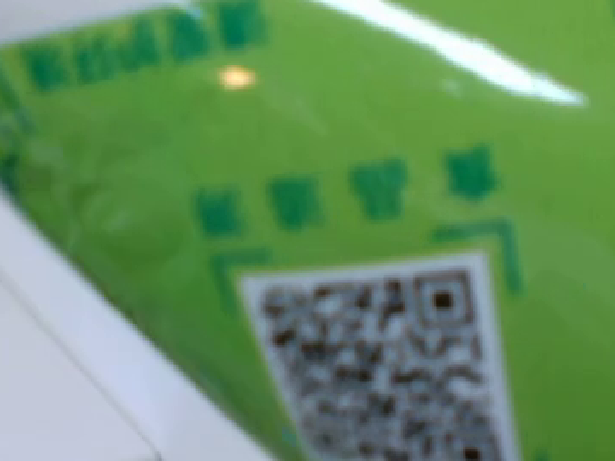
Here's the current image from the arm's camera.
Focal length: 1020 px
Q1. Compute the depth of the point at (x=169, y=410) in camera coordinates.
A1. 88.6 centimeters

Q2. Compute the depth of the point at (x=11, y=304) in camera coordinates.
A2. 110.7 centimeters

Q3. Compute the depth of the point at (x=7, y=383) in camera coordinates.
A3. 95.9 centimeters

